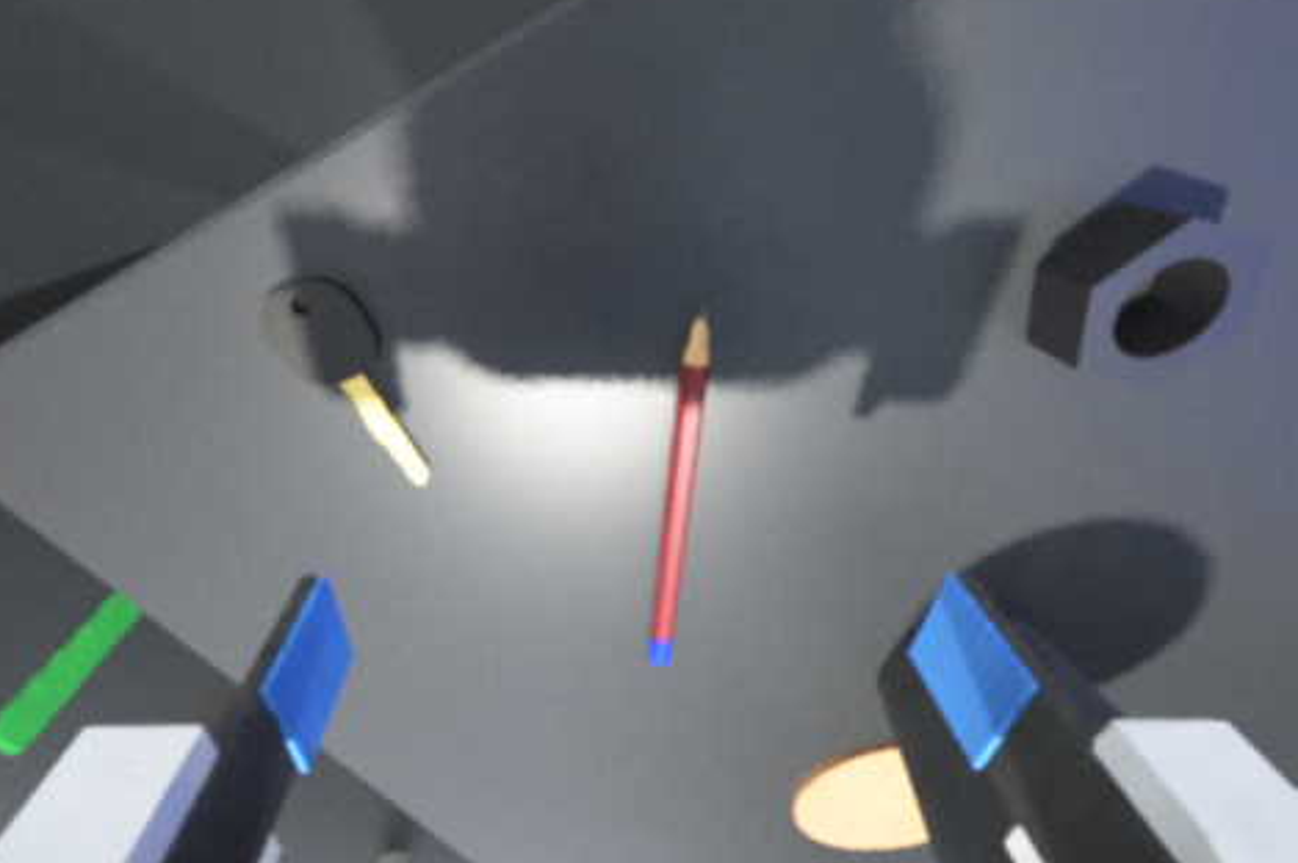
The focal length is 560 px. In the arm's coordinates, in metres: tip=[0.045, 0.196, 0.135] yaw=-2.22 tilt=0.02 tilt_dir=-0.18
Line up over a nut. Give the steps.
Nut: at (1166, 311)
Where the gripper would land: (620, 446)
Gap right in the image ≈ 0.119 m
Gap up in the image ≈ 0.040 m
Image right, in the arm's axes = (cos(yaw), sin(yaw)) = (cos(-2.22), sin(-2.22)) = (-0.605, -0.797)
Image up, in the arm's axes = (-sin(yaw), cos(yaw)) = (0.797, -0.605)
Move = gap right · image right + gap up · image up = 0.119 · (-0.605, -0.797) + 0.040 · (0.797, -0.605) = (-0.040, -0.119) m
Goal = tip + move = (0.045, 0.196) + (-0.040, -0.119) = (0.005, 0.077) m
Distance to move = √((-0.040)² + (-0.119)²) = 0.126 m
Lined up already (within 0.02 m)? 0.126 ≥ 0.02, so no
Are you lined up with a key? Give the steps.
Key: at (336, 352)
Where the gripper would land: (620, 446)
Gap right in the image ≈ -0.068 m
Gap up in the image ≈ 0.027 m
Image right, in the arm's axes = (cos(yaw), sin(yaw)) = (cos(-2.22), sin(-2.22)) = (-0.605, -0.797)
Image up, in the arm's axes = (-sin(yaw), cos(yaw)) = (0.797, -0.605)
Move = gap right · image right + gap up · image up = -0.068 · (-0.605, -0.797) + 0.027 · (0.797, -0.605) = (0.063, 0.038) m
Goal = tip + move = (0.045, 0.196) + (0.063, 0.038) = (0.108, 0.234) m
Distance to move = √(0.063² + 0.038²) = 0.074 m
Lined up (within 0.02 m)? 0.074 ≥ 0.02, so no
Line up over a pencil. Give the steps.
Pencil: at (679, 485)
Where the gripper would land: (620, 446)
Gap right in the image ≈ 0.015 m
Gap up in the image ≈ -0.009 m
Image right, in the arm's axes = (cos(yaw), sin(yaw)) = (cos(-2.22), sin(-2.22)) = (-0.605, -0.797)
Image up, in the arm's axes = (-sin(yaw), cos(yaw)) = (0.797, -0.605)
Move = gap right · image right + gap up · image up = 0.015 · (-0.605, -0.797) + (-0.009) · (0.797, -0.605) = (-0.016, -0.007) m
Goal = tip + move = (0.045, 0.196) + (-0.016, -0.007) = (0.029, 0.189) m
Distance to move = √((-0.016)² + (-0.007)²) = 0.017 m
Lined up already (within 0.02 m)? 0.017 < 0.02, so yes
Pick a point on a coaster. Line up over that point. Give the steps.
Coaster: at (859, 800)
Where the gripper would land: (620, 446)
Gap right in the image ≈ 0.109 m
Gap up in the image ≈ -0.178 m
Image right, in the arm's axes = (cos(yaw), sin(yaw)) = (cos(-2.22), sin(-2.22)) = (-0.605, -0.797)
Image up, in the arm's axes = (-sin(yaw), cos(yaw)) = (0.797, -0.605)
Move = gap right · image right + gap up · image up = 0.109 · (-0.605, -0.797) + (-0.178) · (0.797, -0.605) = (-0.208, 0.021) m
Goal = tip + move = (0.045, 0.196) + (-0.208, 0.021) = (-0.163, 0.217) m
Distance to move = √((-0.208)² + 0.021²) = 0.209 m
Lined up already (within 0.02 m)? 0.209 ≥ 0.02, so no
